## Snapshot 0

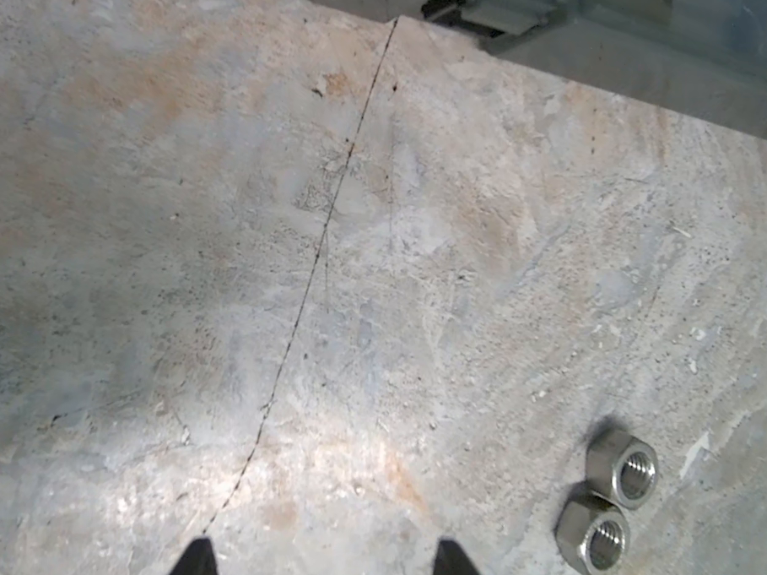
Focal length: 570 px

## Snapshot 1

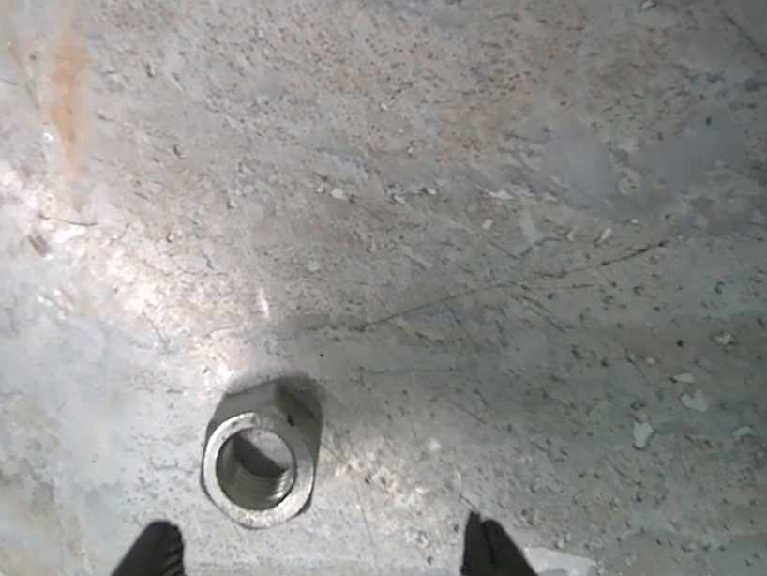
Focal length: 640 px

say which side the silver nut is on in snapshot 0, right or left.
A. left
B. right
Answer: B.
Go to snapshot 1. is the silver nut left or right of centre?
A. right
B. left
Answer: B.
